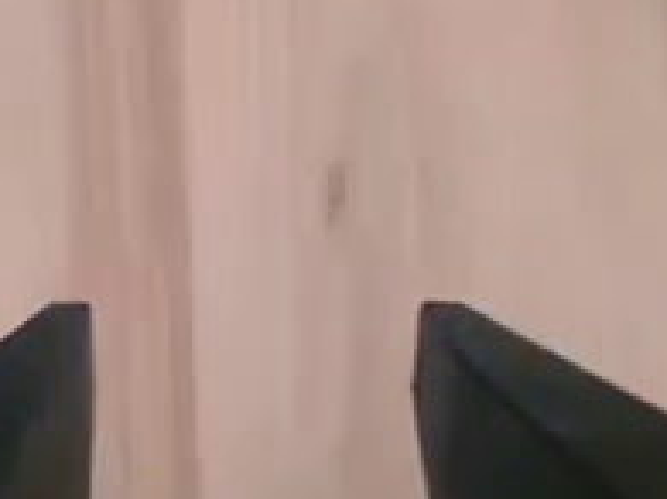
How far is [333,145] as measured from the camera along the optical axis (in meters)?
0.21

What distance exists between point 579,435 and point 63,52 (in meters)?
0.18

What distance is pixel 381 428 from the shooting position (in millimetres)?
203

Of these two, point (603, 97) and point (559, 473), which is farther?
point (603, 97)

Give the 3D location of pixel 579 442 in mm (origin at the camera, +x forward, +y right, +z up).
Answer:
(81, 16, -13)

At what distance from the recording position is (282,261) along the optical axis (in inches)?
8.37

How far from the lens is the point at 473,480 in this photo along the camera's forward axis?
10.5cm

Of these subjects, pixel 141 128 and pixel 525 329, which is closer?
pixel 525 329

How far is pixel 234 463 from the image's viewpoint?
0.21m

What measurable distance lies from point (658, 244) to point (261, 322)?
7.1 centimetres

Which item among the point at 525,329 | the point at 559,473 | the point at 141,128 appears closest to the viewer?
the point at 559,473

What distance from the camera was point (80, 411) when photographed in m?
0.09

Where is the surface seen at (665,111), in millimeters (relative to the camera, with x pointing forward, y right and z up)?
(205, 57, 25)

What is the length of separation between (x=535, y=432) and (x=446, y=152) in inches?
5.01

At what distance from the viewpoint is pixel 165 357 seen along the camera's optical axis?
0.699 ft

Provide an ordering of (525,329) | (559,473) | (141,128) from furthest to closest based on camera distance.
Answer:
(141,128) → (525,329) → (559,473)

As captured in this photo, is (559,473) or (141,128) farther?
(141,128)

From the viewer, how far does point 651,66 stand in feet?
0.68

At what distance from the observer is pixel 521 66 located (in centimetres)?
21.1

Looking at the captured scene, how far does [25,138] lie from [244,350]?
6.7 centimetres

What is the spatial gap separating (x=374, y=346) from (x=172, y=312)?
0.04 metres

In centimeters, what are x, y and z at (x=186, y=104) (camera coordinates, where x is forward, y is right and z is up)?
(22.4, -3.0, 3.0)
